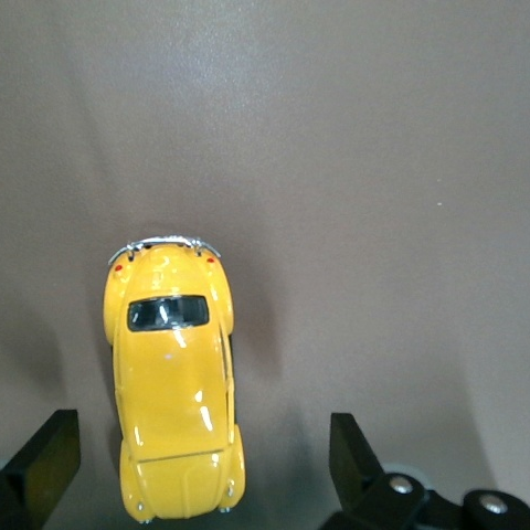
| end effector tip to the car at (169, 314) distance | 0.05 meters |
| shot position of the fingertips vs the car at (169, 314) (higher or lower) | lower |
